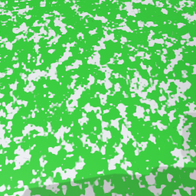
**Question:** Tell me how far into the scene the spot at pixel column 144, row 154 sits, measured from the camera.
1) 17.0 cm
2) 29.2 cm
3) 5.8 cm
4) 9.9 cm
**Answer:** 1) 17.0 cm

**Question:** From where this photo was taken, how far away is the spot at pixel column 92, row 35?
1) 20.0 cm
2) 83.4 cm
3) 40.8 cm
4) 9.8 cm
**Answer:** 1) 20.0 cm

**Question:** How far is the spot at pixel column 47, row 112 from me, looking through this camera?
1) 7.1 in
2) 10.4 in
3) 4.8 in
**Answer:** 1) 7.1 in

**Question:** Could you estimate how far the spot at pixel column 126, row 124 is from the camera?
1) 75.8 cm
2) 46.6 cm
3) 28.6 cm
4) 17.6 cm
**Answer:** 4) 17.6 cm

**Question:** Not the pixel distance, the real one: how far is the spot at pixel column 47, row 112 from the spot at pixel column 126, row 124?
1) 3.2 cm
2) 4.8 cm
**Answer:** 2) 4.8 cm

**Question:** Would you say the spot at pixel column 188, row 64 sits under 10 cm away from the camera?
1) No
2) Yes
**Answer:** 1) No

